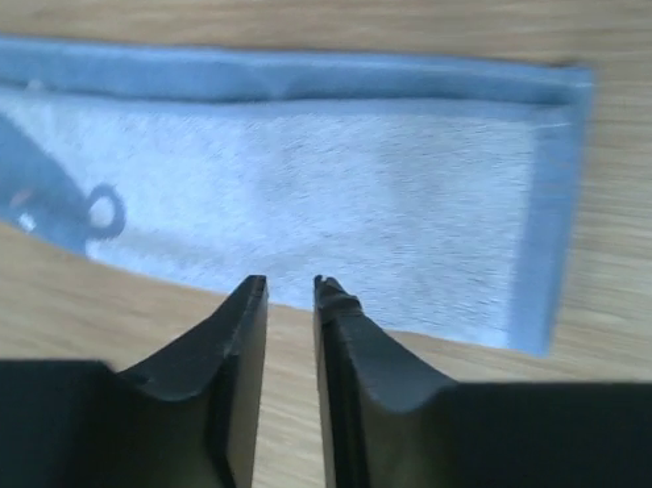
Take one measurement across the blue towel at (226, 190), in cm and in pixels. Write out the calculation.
Physical span: about 14.1 cm
Opposite edges: (218, 291), (238, 51)
Span in pixels = sqrt((238 - 218)^2 + (291 - 51)^2) = 241 px
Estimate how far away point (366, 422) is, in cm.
4.5
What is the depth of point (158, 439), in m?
0.047
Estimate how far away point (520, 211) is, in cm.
22.5
